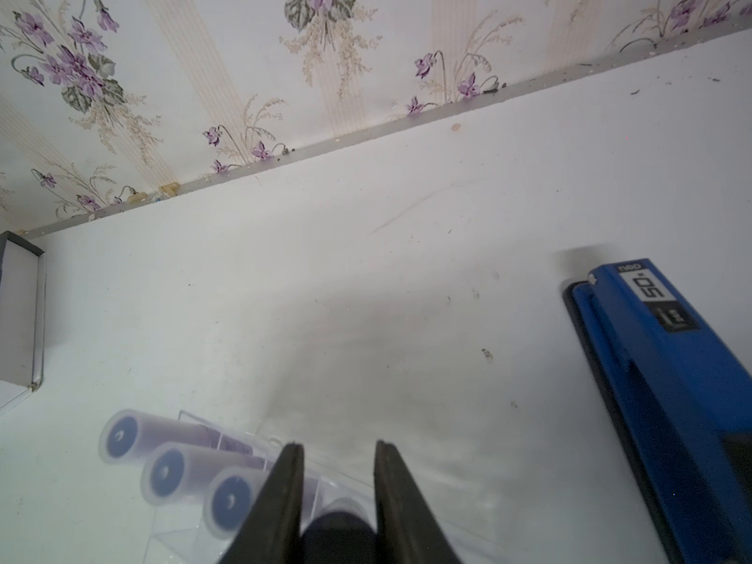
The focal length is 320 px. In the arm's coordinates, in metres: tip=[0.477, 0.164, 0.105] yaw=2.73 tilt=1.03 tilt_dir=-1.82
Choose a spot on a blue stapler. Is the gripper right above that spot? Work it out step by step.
Blue stapler: at (694, 418)
Spot straight below the gripper: (381, 473)
Error right in the image ~ 0.128 m
Error up in the image ~ 0.016 m
Image right, in the arm's axes = (cos(yaw), sin(yaw)) = (cos(2.73), sin(2.73)) = (-0.916, 0.400)
Image up, in the arm's axes = (-sin(yaw), cos(yaw)) = (-0.400, -0.916)
Move = error right * image right + error up * image up = 0.128 * (-0.916, 0.400) + 0.016 * (-0.400, -0.916) = (-0.124, 0.037) m
Goal = tip + move = (0.477, 0.164) + (-0.124, 0.037) = (0.353, 0.201) m
Distance to move = sqrt((-0.124)**2 + 0.037**2) = 0.129 m
Lined up (within 0.02 m)? 0.129 >= 0.02, so no
